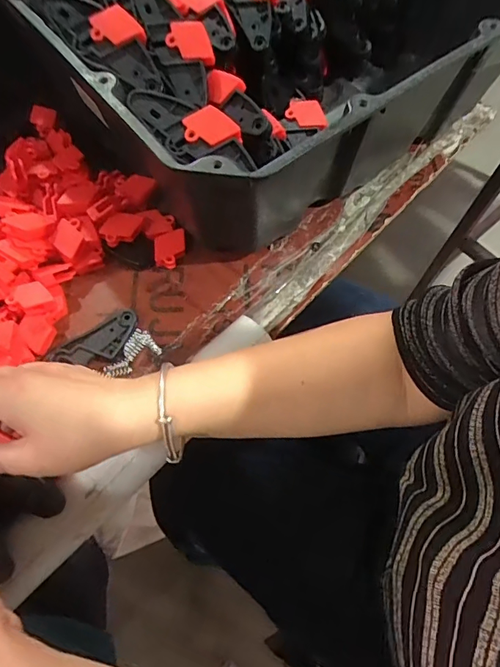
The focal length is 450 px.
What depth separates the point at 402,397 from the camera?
0.319m

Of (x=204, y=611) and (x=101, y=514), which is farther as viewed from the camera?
(x=204, y=611)

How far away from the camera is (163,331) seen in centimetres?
41.8

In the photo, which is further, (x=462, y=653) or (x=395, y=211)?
(x=395, y=211)

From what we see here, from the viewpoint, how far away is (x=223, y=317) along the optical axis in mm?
425

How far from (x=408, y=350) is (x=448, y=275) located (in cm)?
86.1

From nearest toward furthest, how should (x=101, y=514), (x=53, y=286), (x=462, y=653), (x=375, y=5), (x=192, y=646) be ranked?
(x=462, y=653)
(x=101, y=514)
(x=53, y=286)
(x=375, y=5)
(x=192, y=646)

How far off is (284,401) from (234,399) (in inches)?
1.34

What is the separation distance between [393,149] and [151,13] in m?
0.307

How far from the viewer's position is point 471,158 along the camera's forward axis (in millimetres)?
1351

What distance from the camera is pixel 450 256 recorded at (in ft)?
3.230

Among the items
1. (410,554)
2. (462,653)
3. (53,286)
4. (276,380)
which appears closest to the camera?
(462,653)

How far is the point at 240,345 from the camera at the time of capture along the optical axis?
0.409m

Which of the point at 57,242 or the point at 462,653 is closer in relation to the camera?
the point at 462,653

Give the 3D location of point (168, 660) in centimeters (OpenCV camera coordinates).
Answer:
(-15.5, 62.6, 86.9)

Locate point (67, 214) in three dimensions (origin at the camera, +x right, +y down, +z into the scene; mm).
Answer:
(-177, -116, 441)

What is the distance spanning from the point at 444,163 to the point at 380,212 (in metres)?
0.105

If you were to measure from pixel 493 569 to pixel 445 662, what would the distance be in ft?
0.158

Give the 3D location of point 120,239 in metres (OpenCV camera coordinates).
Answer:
(-0.126, -0.091, 0.441)

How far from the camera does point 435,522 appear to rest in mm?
247

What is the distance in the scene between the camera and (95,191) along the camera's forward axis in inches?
17.61

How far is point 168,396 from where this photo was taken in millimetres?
290

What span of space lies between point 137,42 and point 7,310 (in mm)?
253
